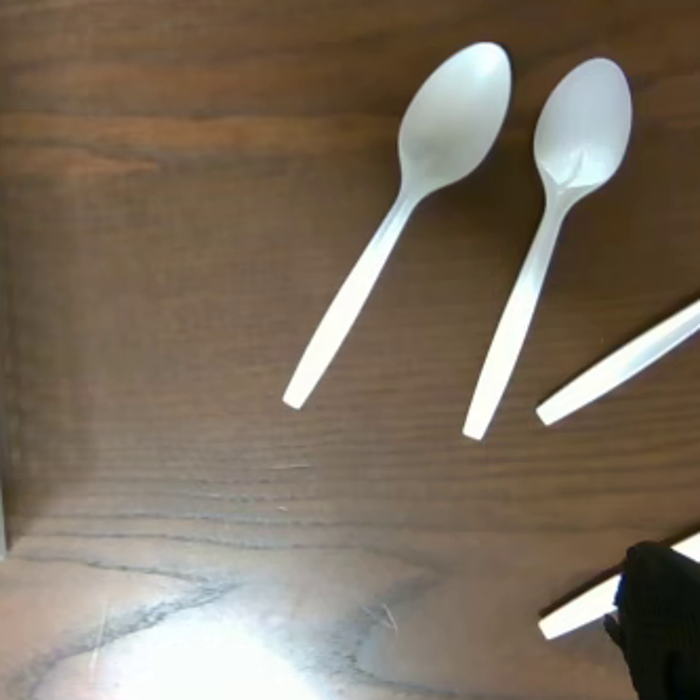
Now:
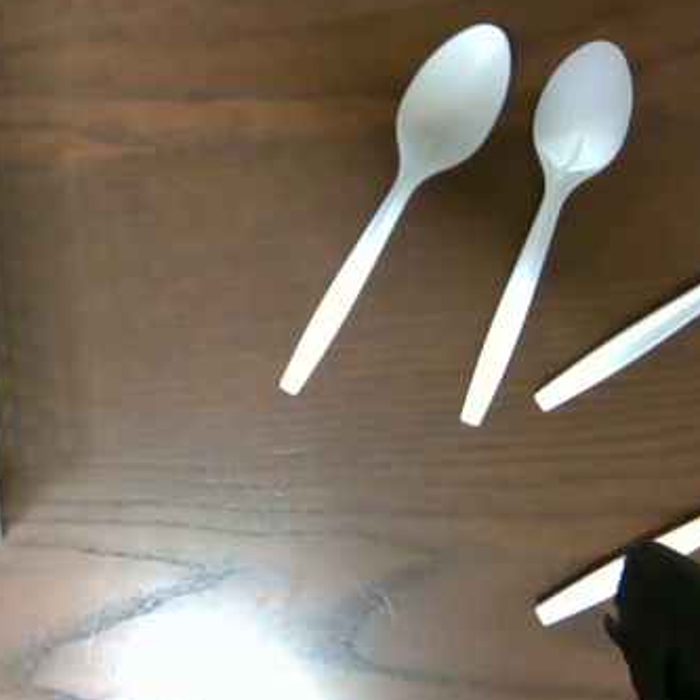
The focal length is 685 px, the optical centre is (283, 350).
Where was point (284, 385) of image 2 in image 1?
[288, 399]
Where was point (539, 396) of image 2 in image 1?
[541, 410]
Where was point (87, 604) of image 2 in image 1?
[90, 618]
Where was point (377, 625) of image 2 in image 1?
[380, 639]
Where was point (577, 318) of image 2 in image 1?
[578, 332]
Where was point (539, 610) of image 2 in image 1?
[542, 624]
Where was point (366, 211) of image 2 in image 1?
[369, 226]
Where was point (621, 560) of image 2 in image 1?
[622, 567]
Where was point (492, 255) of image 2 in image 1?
[494, 270]
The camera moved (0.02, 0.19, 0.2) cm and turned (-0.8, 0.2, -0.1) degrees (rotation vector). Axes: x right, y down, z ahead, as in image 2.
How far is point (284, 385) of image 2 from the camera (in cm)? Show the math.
Match in image 1: (288, 399)
Lens distortion: small
Without the rotation = (288, 399) rotated by (0.8, -0.2, 0.1) degrees = (286, 389)
Parallax in y = 389 - 385 = 4 px, too small to triangulate
Estimated depth ≈ 28.8 cm
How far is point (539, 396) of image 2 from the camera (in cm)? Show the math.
Match in image 1: (541, 410)
Lens distortion: small
Without the rotation = (541, 410) rotated by (0.8, -0.2, 0.1) degrees = (538, 401)
Parallax in y = 401 - 396 = 5 px, too small to triangulate
Estimated depth ≈ 27.8 cm
